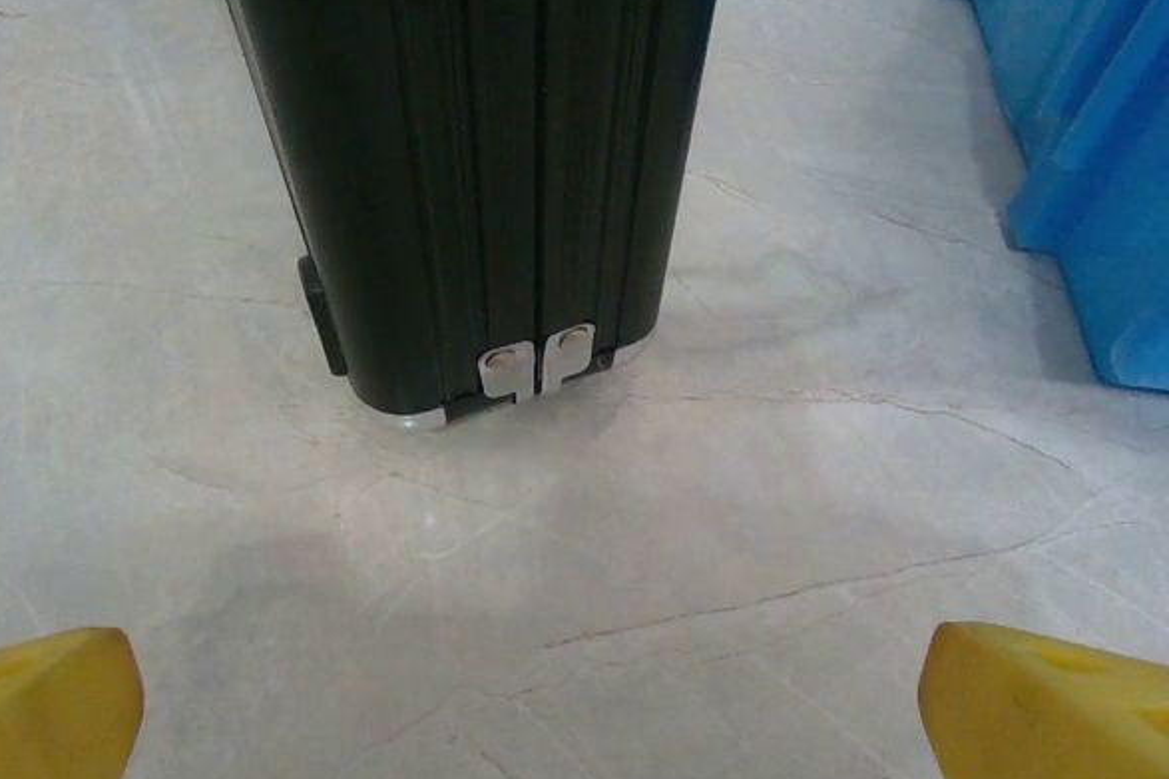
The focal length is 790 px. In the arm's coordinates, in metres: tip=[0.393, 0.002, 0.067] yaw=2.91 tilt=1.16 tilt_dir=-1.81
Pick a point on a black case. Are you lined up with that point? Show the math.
Black case: at (476, 64)
Spot straight below the gripper: (523, 774)
Gap right in the picture: about -0.006 m
Gap up in the picture: about 0.060 m
Picture right, in the arm's axes = (cos(yaw), sin(yaw)) = (cos(2.91), sin(2.91)) = (-0.973, 0.230)
Picture up, in the arm's axes = (-sin(yaw), cos(yaw)) = (-0.230, -0.973)
Move = gap right * picture right + gap up * picture up = -0.006 * (-0.973, 0.230) + 0.060 * (-0.230, -0.973) = (-0.008, -0.060) m
New position = tip + move = (0.393, 0.002) + (-0.008, -0.060) = (0.385, -0.058) m
Distance to move = sqrt((-0.008)^2 + (-0.060)^2) = 0.061 m
Lined up (within 0.02 m)? 0.061 >= 0.02, so no
